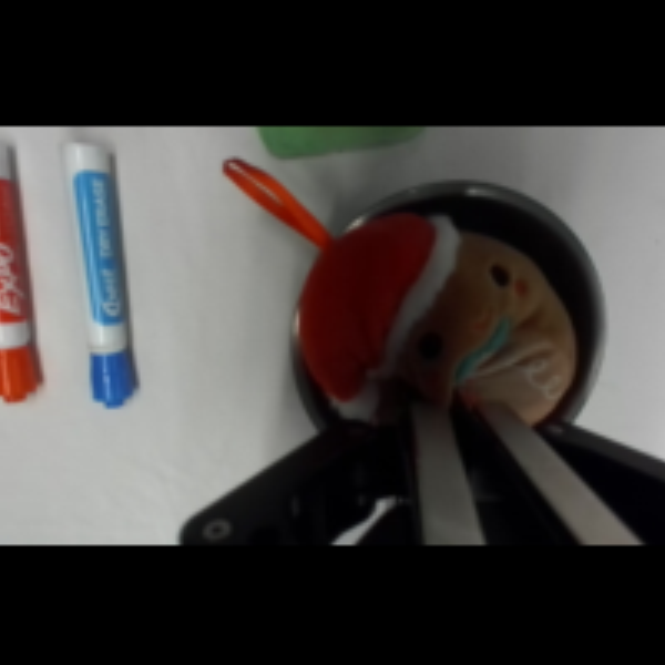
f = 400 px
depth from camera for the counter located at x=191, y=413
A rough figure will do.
In camera coordinates, the counter located at x=191, y=413 has a depth of 22 centimeters.

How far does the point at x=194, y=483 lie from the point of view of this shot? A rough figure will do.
As far as I can tell, the point at x=194, y=483 is 23 centimeters from the camera.

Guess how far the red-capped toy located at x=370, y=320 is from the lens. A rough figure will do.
In this image, the depth of the red-capped toy located at x=370, y=320 is roughly 13 centimeters.

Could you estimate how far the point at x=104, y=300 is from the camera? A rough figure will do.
The image puts the point at x=104, y=300 at a depth of 19 centimeters.

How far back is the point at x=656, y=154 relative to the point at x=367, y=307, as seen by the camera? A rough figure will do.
The additional distance from the camera to the point at x=656, y=154, beyond the point at x=367, y=307, is 6 centimeters.

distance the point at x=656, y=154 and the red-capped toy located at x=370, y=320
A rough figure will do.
As the crow flies, the point at x=656, y=154 to the red-capped toy located at x=370, y=320 is 18 centimeters.

